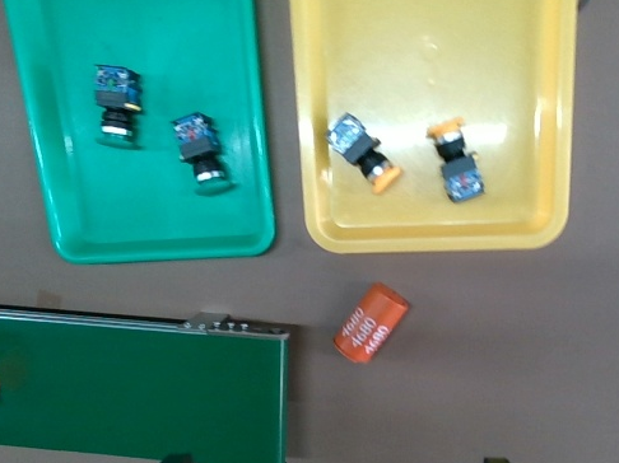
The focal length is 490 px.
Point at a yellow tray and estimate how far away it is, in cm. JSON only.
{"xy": [423, 60], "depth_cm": 49.0}
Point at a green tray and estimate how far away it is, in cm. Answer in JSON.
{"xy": [156, 232], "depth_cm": 55.3}
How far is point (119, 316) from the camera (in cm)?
57.7
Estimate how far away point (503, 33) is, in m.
0.48
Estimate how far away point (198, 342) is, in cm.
50.2
